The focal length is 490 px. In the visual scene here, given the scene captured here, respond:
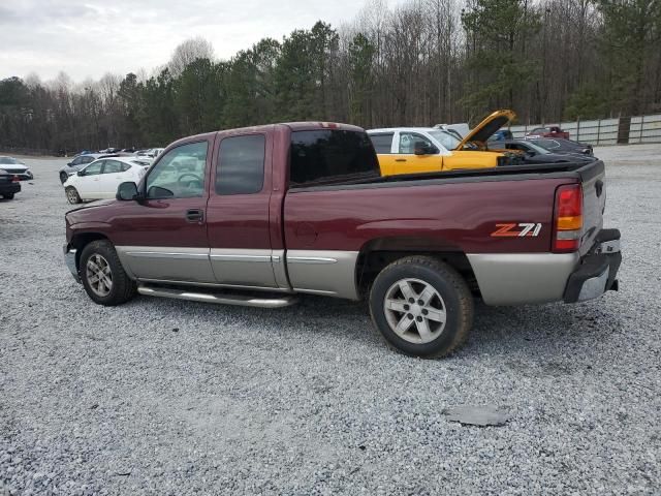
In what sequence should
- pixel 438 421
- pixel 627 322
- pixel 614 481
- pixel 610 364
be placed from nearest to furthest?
pixel 614 481 < pixel 438 421 < pixel 610 364 < pixel 627 322

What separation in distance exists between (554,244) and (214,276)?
300 cm

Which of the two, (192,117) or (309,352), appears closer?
(309,352)

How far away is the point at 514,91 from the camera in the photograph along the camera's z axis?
1896 inches

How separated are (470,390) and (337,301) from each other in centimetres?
217

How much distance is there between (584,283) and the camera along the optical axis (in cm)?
327

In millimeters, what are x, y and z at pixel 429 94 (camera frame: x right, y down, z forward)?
(11766, -18296, 58344)

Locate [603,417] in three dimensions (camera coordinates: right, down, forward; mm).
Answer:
(1631, 1014, 2920)

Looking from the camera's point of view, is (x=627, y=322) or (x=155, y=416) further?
(x=627, y=322)

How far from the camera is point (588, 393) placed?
3197 mm

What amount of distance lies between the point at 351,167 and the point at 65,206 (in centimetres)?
1470

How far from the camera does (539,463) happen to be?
2.57 meters

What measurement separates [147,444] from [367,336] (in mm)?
2038

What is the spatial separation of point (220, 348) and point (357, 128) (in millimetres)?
2599

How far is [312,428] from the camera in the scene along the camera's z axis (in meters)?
3.02

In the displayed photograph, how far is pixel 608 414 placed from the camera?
295 cm

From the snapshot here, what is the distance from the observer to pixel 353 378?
3592 millimetres

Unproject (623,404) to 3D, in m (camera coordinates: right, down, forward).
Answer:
(1.82, 0.97, 3.04)

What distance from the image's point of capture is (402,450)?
2.76 metres

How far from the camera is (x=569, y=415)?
9.73 ft

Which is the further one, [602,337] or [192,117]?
[192,117]

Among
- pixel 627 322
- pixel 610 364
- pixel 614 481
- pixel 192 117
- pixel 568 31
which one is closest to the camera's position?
pixel 614 481

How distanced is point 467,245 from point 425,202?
1.42 ft
